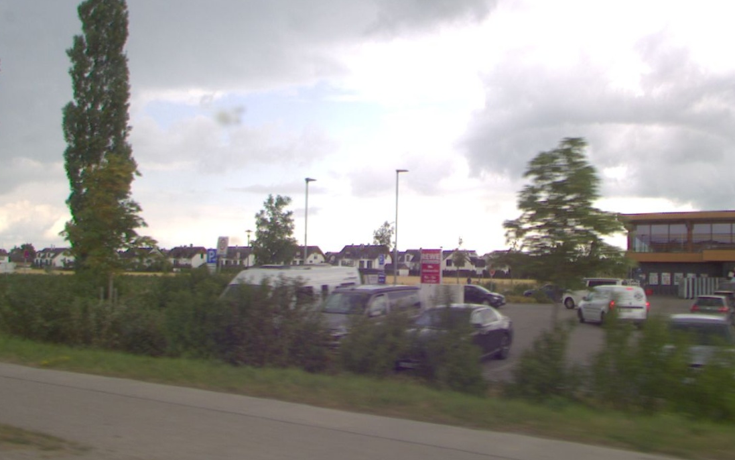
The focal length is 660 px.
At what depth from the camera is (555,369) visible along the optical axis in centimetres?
1039

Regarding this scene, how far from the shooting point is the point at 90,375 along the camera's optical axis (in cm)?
1035

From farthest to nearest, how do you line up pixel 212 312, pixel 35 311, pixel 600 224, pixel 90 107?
pixel 90 107
pixel 35 311
pixel 212 312
pixel 600 224

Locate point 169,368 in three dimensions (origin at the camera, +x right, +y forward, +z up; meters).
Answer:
(-3.11, 10.40, -2.10)

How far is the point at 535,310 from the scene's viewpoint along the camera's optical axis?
1562 inches

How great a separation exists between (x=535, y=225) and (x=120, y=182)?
1282cm

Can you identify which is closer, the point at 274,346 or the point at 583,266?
the point at 583,266

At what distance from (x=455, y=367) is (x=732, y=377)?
4.58 metres

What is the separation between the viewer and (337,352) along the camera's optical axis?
49.5ft

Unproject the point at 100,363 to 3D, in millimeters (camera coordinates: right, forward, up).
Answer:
(-4491, 11198, -2164)

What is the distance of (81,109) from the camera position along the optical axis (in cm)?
3494

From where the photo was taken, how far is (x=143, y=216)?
64.2ft

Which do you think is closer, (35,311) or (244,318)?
(244,318)

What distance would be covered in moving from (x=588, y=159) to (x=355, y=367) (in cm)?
579

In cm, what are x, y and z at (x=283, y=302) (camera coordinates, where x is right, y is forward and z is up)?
(-174, 1367, -144)

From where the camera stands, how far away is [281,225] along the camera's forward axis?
46.6 m

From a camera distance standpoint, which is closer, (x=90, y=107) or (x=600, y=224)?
(x=600, y=224)

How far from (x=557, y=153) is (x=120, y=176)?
42.8 ft

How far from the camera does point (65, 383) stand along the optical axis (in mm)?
9588

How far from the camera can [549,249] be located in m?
12.6

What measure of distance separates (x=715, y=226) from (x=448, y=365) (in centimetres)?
6303

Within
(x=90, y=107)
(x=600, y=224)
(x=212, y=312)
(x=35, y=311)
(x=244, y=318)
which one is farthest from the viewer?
(x=90, y=107)

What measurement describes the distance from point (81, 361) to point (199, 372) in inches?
104
